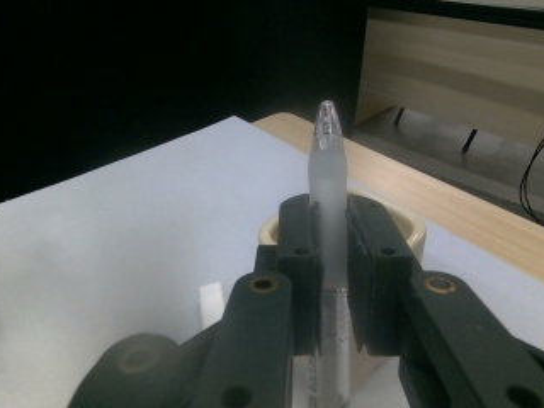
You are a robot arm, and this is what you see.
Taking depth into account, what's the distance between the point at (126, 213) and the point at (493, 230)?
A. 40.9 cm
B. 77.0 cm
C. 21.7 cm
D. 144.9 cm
A

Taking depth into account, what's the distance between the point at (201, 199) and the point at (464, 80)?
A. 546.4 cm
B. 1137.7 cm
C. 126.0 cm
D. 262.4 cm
C

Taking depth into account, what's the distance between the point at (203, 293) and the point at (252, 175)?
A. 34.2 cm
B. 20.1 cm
B

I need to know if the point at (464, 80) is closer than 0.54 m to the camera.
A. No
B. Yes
A

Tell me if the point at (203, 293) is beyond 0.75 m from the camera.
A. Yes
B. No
B

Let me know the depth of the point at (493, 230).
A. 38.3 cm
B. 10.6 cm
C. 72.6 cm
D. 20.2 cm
A

